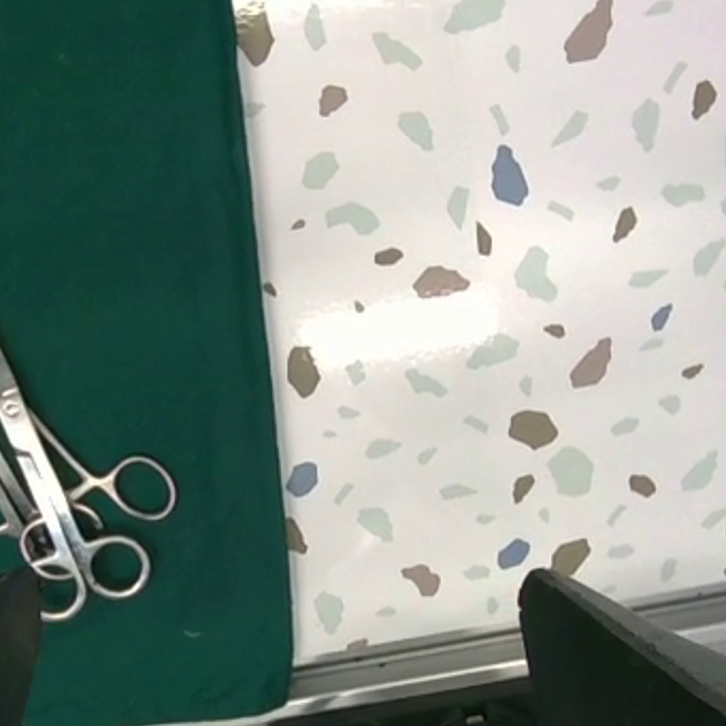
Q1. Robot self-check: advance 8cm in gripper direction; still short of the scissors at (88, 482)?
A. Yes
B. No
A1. A

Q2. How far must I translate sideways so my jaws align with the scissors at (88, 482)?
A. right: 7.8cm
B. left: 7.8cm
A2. B

